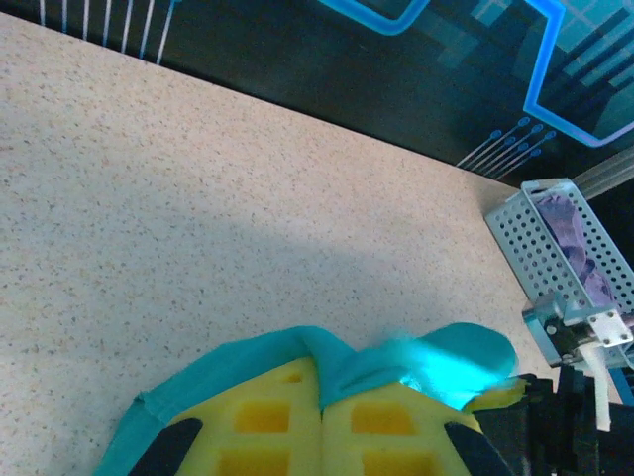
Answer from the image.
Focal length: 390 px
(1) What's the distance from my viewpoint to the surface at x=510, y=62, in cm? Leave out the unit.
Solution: 50.0
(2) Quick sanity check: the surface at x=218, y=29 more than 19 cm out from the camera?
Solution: Yep.
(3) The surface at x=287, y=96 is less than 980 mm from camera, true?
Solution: Yep.
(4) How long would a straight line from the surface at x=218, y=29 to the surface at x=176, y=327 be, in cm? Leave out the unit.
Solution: 31.5
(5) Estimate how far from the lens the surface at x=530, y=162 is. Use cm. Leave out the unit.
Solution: 69.4
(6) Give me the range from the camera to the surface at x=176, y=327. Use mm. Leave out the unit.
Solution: 317
